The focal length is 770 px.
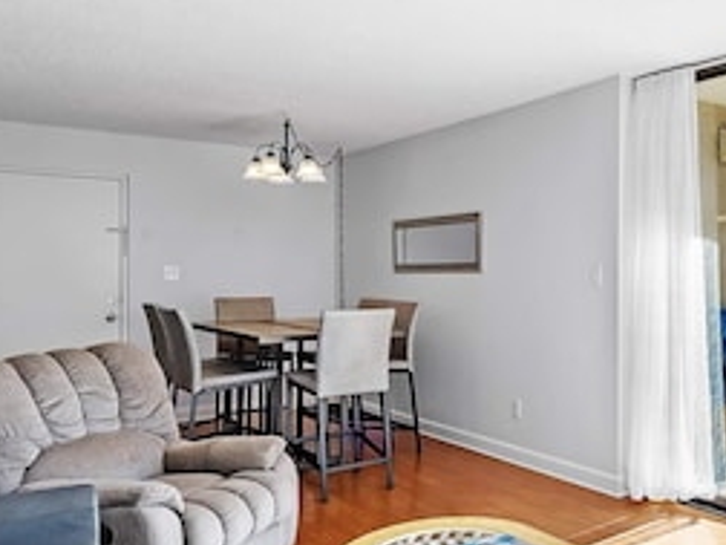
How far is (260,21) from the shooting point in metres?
3.54

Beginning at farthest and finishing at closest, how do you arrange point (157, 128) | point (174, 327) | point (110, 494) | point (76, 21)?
point (157, 128), point (174, 327), point (76, 21), point (110, 494)

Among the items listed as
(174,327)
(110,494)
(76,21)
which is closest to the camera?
(110,494)

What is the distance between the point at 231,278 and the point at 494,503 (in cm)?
362

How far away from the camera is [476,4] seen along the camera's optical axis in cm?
306

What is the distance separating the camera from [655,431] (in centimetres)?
378

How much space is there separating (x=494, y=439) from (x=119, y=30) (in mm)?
3187

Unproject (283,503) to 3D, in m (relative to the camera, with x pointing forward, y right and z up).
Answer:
(3.29, -0.26, -0.90)

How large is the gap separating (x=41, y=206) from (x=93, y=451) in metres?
3.65

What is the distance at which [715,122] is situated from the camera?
396cm

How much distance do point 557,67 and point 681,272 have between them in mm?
1278

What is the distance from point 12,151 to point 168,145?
1.02 m

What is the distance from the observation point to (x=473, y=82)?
4344 mm

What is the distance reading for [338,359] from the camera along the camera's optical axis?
14.7 feet

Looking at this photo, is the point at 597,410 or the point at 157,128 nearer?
the point at 597,410

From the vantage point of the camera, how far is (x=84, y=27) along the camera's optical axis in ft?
12.6

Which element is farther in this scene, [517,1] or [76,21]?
[76,21]

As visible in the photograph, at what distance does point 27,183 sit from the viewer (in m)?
6.46

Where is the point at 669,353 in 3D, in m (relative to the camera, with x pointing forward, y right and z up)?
(3.76, 1.59, -0.43)

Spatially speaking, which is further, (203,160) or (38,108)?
(203,160)

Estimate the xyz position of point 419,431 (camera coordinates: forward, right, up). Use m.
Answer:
(5.60, 0.45, -1.11)

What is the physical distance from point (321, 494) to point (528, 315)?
158 centimetres

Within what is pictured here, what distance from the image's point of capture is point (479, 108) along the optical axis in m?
5.02
